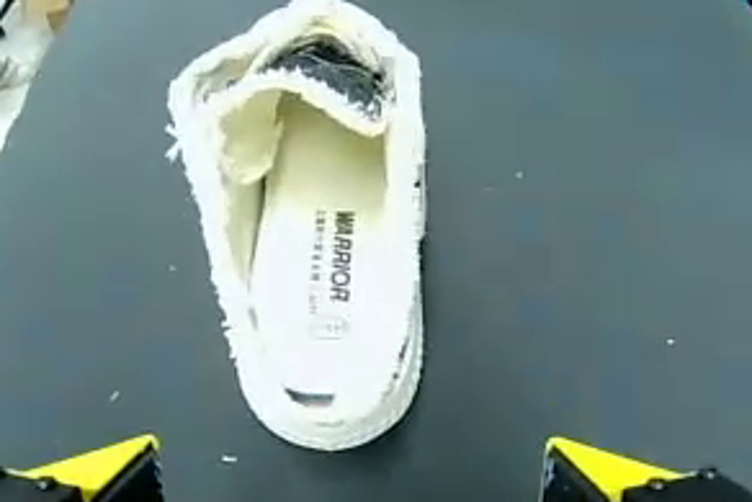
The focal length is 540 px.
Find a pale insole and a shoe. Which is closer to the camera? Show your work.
Pale insole: at (323, 194), depth ≈ 25.6 cm
Shoe: at (312, 86), depth ≈ 18.5 cm
Depths: 18.5 < 25.6
Answer: shoe
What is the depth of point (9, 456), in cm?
21.6
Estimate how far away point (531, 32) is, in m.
0.374
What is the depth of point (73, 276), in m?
0.277
